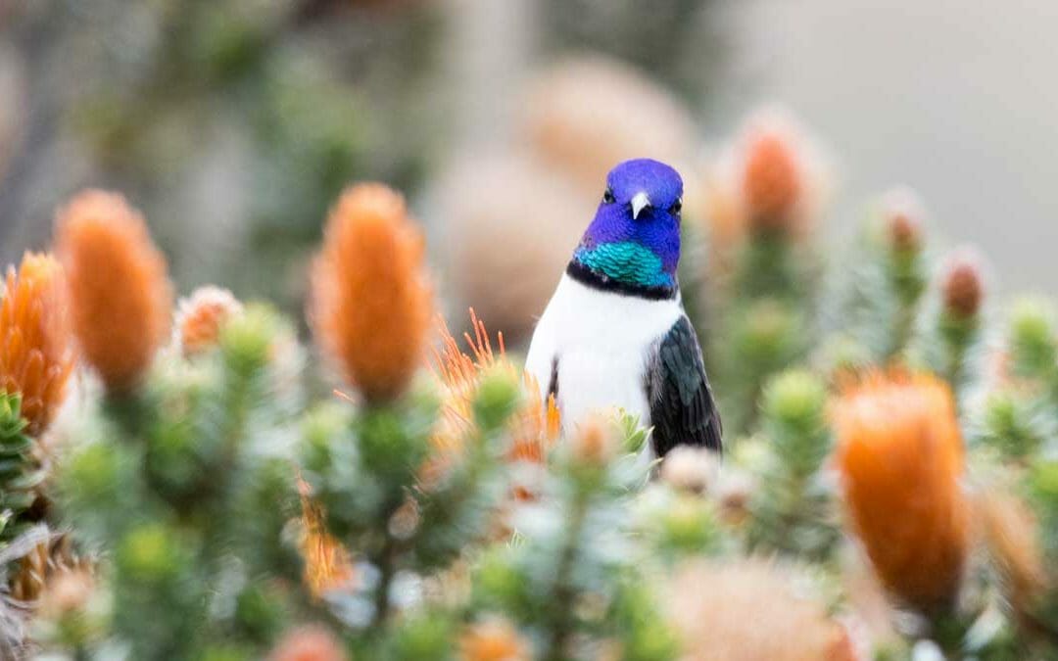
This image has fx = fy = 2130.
The z-distance from the camera to the hummingbird is 0.480 m.
The distance of the hummingbird at (627,317) from the orange flower at (904,484) is about 0.147 m.
For the surface at (92,283) versus the surface at (20,281), the deeper object is the surface at (20,281).
The range from the camera to the orange flower at (904,484) is 0.340 m.
The distance between the lens and the surface at (253,515) is 0.342 m.
The surface at (1035,537) has a depth from the camera of 0.346 m.
